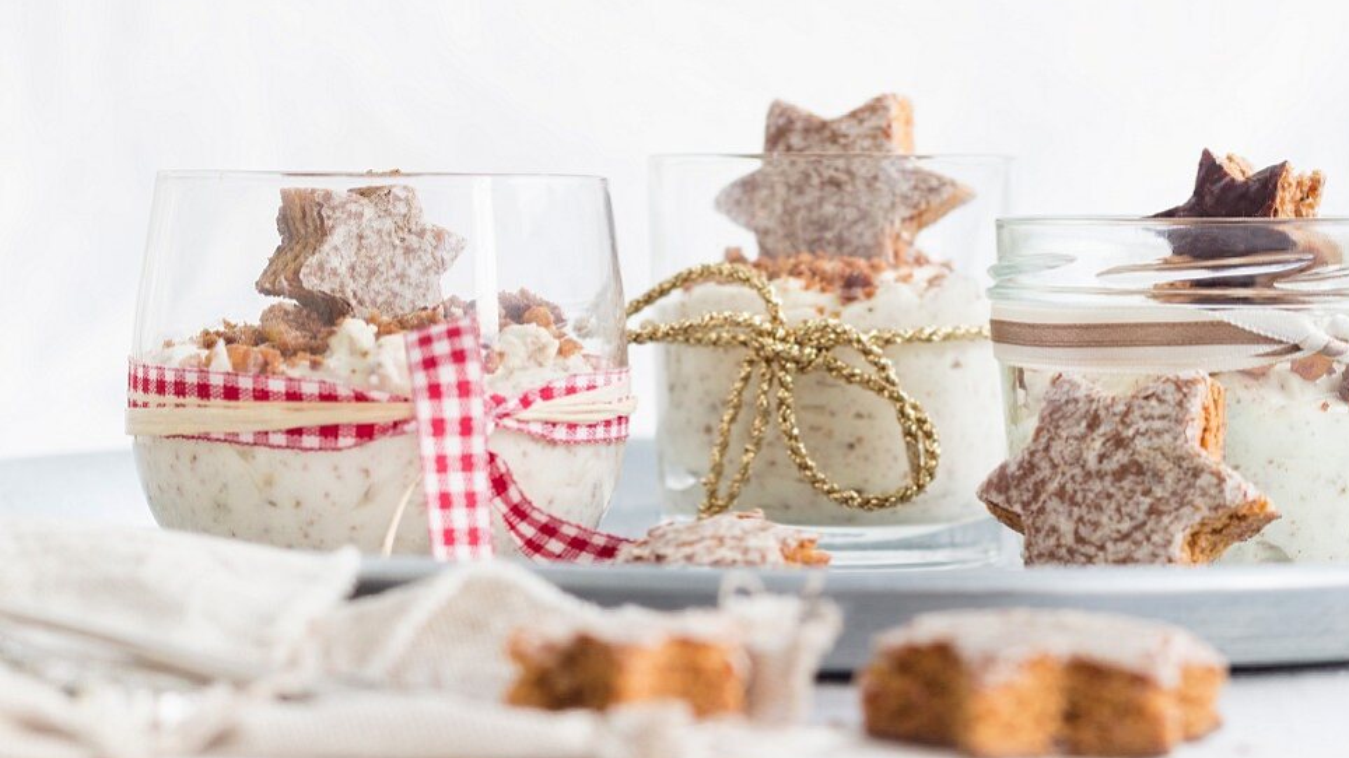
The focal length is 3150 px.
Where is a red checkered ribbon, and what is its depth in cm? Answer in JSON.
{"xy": [437, 438], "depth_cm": 56.5}
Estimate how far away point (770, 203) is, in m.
0.656
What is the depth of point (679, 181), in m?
0.673
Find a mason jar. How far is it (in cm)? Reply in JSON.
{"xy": [1262, 343], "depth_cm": 57.9}
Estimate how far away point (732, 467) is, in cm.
66.0
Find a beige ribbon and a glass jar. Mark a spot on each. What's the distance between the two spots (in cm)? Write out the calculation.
Beige ribbon: pixel (349, 414), depth ≈ 56.3 cm
Glass jar: pixel (363, 353), depth ≈ 56.7 cm
Offset across the image ≈ 1.1 cm
Depth offset = 56.7 - 56.3 = 0.4 cm
Straight-line distance = sqrt(offset across the image^2 + depth offset^2) = sqrt(1.1^2 + 0.4^2) = 1.2 cm
